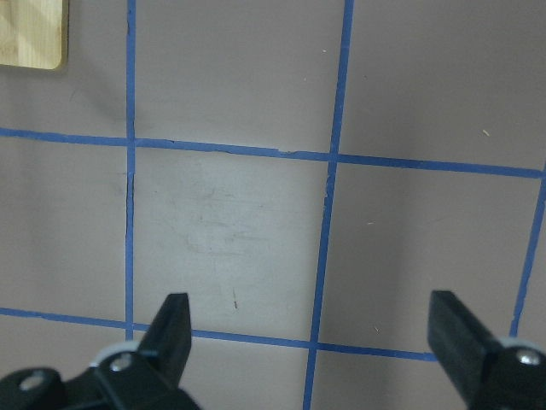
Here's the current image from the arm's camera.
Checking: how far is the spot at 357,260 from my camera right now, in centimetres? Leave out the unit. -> 47.9
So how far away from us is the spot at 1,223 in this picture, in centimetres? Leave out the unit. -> 50.1
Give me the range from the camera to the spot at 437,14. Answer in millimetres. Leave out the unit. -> 421
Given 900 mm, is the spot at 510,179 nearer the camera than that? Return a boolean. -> true
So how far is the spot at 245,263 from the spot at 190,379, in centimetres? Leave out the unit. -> 18.0
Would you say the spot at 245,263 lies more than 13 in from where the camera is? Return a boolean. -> true
